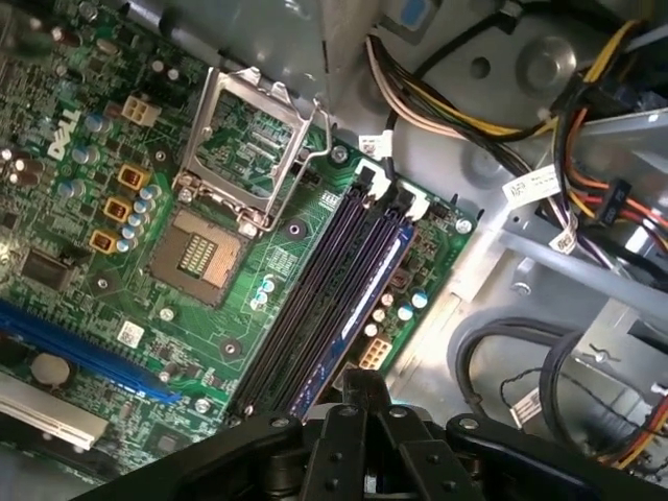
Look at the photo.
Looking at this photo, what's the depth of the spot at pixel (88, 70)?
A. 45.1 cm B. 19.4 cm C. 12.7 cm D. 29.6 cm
B
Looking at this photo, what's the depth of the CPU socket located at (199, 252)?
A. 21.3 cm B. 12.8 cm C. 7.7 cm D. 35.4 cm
A
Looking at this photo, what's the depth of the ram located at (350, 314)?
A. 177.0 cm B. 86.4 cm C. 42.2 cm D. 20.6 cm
D
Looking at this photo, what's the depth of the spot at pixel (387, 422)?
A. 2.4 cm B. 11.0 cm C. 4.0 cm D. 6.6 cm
B
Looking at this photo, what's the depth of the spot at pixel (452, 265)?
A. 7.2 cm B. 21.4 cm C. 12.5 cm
B
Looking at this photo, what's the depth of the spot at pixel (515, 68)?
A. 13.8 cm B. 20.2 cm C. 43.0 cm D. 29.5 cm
B
